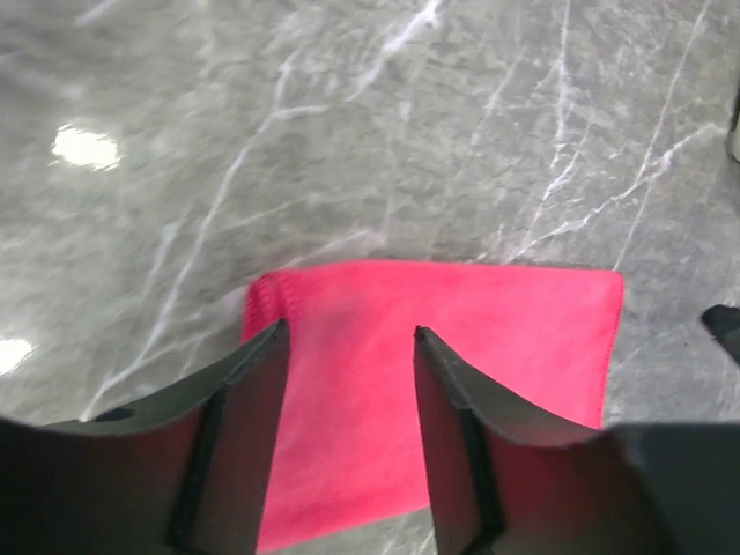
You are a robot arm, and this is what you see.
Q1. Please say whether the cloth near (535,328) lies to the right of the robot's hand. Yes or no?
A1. Yes.

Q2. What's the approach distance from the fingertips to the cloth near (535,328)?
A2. 0.092 m.

